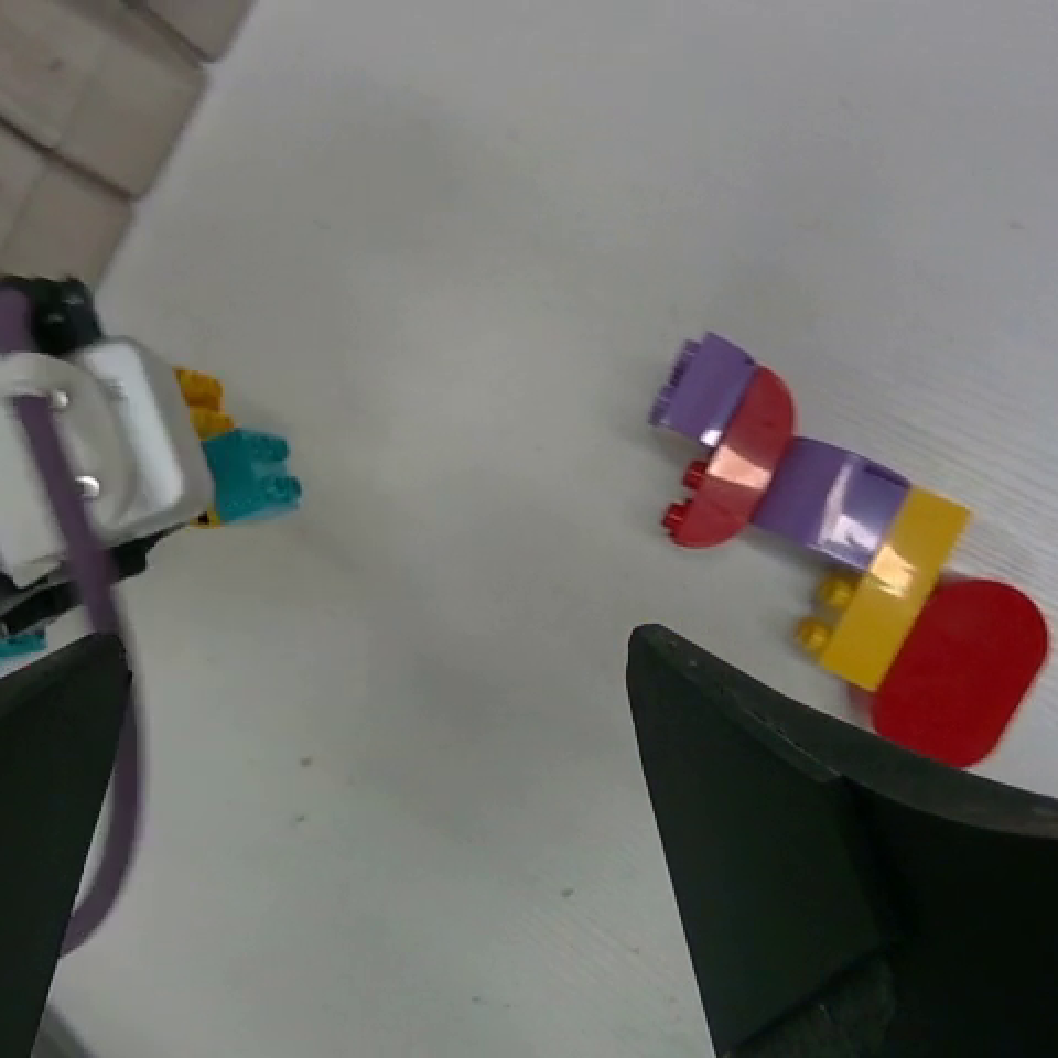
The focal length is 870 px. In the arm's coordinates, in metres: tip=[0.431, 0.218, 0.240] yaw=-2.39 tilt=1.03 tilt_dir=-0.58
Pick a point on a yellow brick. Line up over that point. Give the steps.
Yellow brick: pixel (893, 589)
Spot straight below the gripper: (599, 635)
Error right in the image ≈ 0.101 m
Error up in the image ≈ 0.013 m
Image right, in the arm's axes = (cos(yaw), sin(yaw)) = (cos(-2.39), sin(-2.39)) = (-0.731, -0.683)
Image up, in the arm's axes = (-sin(yaw), cos(yaw)) = (0.683, -0.731)
Move = error right × image right + error up × image up = 0.101 × (-0.731, -0.683) + 0.013 × (0.683, -0.731) = (-0.065, -0.078) m
New position = tip + move = (0.431, 0.218) + (-0.065, -0.078) = (0.366, 0.140) m
Length of the move = √((-0.065)² + (-0.078)²) = 0.102 m
Lined up before moving (within 0.02 m)? 0.102 ≥ 0.02, so no
